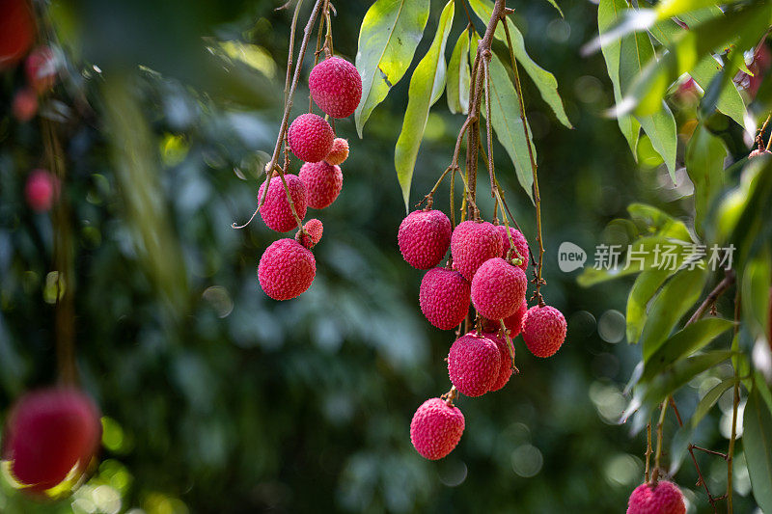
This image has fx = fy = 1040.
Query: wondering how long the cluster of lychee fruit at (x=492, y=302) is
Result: Somewhere around 5.4 inches.
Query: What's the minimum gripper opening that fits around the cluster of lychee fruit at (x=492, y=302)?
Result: 3.3 inches
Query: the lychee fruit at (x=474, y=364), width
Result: My estimate is 1.2 inches.
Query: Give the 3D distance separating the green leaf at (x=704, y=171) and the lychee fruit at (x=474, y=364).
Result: It comes to 6.4 inches.
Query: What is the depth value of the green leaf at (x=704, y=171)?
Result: The green leaf at (x=704, y=171) sits about 20.8 inches away.
